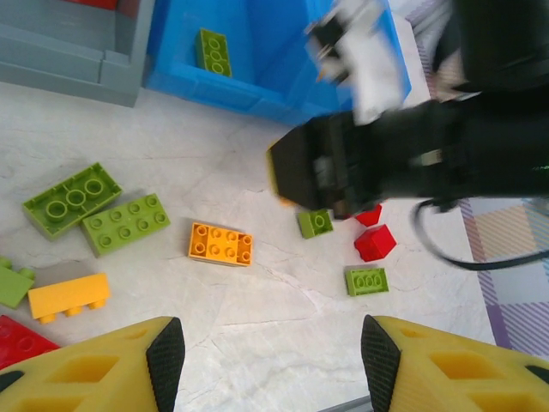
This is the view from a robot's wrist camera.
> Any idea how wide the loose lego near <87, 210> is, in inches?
1.3
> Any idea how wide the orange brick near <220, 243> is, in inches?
1.3
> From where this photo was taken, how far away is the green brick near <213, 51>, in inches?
14.9
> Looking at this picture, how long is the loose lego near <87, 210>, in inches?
2.6
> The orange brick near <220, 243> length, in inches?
2.6
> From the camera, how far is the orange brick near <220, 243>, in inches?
12.6
